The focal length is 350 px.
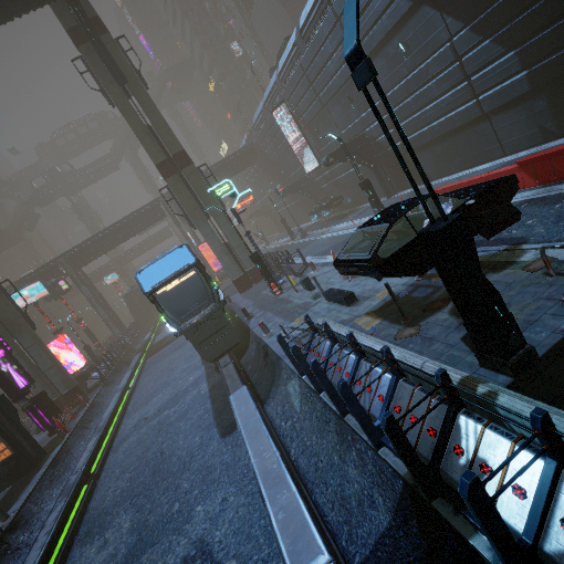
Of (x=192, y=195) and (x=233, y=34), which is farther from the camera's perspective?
(x=233, y=34)

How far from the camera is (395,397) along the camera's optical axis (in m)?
5.32

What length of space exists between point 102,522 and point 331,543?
829 cm

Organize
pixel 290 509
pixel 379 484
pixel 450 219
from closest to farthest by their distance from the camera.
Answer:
1. pixel 450 219
2. pixel 379 484
3. pixel 290 509

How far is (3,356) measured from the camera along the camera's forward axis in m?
18.8

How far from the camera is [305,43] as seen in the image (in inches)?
1010

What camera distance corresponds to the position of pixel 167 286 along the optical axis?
14.8 metres

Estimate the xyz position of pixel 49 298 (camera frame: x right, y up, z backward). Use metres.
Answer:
(-23.34, -1.63, -35.07)

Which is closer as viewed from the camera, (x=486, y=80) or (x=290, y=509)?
(x=290, y=509)

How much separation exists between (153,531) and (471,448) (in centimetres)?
823

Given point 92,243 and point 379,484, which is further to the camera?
point 92,243

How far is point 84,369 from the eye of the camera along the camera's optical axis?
27.1m

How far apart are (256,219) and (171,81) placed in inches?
1562

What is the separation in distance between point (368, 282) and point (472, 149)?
11741mm

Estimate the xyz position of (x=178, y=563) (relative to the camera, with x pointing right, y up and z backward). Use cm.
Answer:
(-213, -577, -717)

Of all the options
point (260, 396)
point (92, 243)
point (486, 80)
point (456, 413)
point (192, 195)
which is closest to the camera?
point (456, 413)

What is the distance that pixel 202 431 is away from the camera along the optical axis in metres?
11.9

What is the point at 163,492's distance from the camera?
987 centimetres

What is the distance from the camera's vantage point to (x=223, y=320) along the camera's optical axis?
1540 centimetres

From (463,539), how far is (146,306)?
4478 cm

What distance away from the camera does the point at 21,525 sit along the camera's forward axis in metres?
11.3

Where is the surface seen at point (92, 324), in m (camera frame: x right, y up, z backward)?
(-40.69, -9.16, -75.11)

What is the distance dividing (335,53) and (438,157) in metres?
9.56
